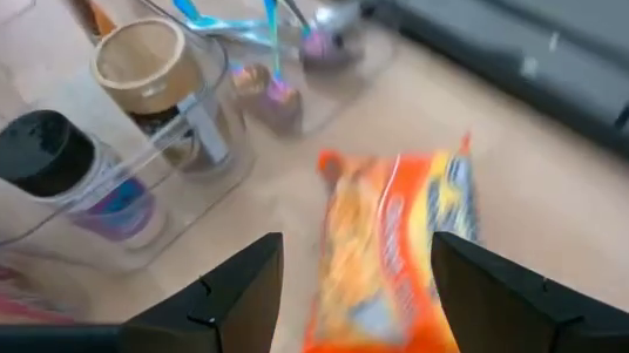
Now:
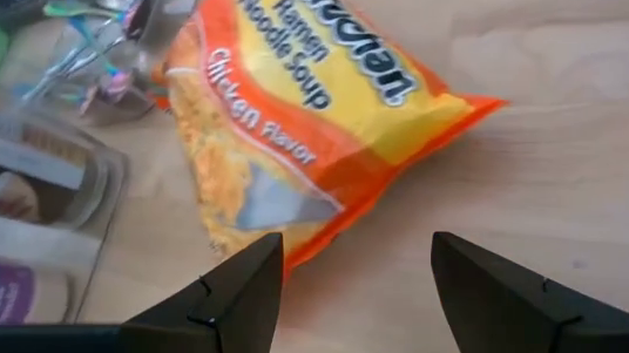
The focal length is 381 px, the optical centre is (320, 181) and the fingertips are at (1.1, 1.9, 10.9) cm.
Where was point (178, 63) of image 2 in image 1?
[367, 183]
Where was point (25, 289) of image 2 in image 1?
[149, 214]
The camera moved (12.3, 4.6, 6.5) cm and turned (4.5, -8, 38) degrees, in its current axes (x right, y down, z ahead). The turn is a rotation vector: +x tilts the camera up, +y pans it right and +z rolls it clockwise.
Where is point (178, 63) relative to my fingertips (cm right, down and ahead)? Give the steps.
Match in image 1: (367, 183)
Lens distortion: small
Corrected for the turn = (367, 183) rotated by (-4.5, 8, -38) degrees = (419, 164)
Disparity in x = 419 - 178 = 241 px
Pixels from centre = 419 - 320 = 99 px
Depth = (focal length * move right - pixels from centre * move ahead) / disparity = (381 * 12.3 - 99 * 6.5) / 241 = (4686.3 - 643.5) / 241 = 4042.8 / 241 = 16.8 cm
Right of the camera = (x - centre x) * depth / focal length = (178 - 320) * 16.8 / 381 = -6.3 cm
Down from the camera = (y - centre y) * depth / focal length = (63 - 181) * 16.8 / 381 = -5.2 cm
From the fingertips = (right, down, depth) - fingertips = (-6.3, -5.2, 16.8) - (1.1, 1.9, 10.9) = (-7.4, -7.1, 5.9) cm
If I closed now, would that point be between the fingertips? no
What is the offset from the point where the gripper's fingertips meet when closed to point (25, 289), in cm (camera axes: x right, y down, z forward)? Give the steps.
Match in image 1: (149, 214)
Lens distortion: small
Corrected for the turn = (149, 214) rotated by (-4.5, 8, -38) degrees = (267, 320)
Disparity in x = 267 - 25 = 242 px
Pixels from centre = 267 - 320 = -53 px
Depth = (focal length * move right - pixels from centre * move ahead) / disparity = (381 * 12.3 - (-53) * 6.5) / 242 = (4686.3 - (-344.5)) / 242 = 5030.8 / 242 = 20.8 cm
Right of the camera ≈ -16.3 cm
Down from the camera ≈ 6.0 cm
From the fingertips = (right, down, depth) - fingertips = (-16.3, 6.0, 20.8) - (1.1, 1.9, 10.9) = (-17.4, 4.1, 9.9) cm
If I closed now, would that point be between the fingertips? no
